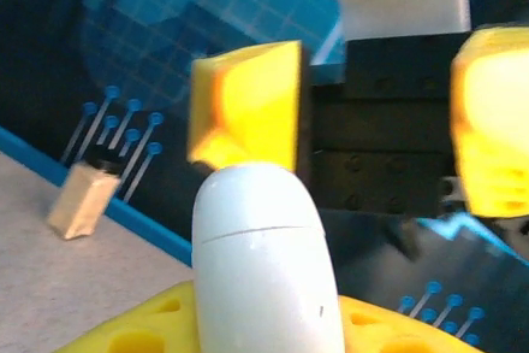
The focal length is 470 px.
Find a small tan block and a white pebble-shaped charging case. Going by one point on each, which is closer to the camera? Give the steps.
Small tan block: pixel (82, 201), depth: about 51.1 cm
White pebble-shaped charging case: pixel (261, 282), depth: about 6.0 cm
Depths: 6.0 < 51.1
Closer: white pebble-shaped charging case
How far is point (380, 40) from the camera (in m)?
0.180
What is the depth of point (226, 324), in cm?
6.0
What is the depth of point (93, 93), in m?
0.667
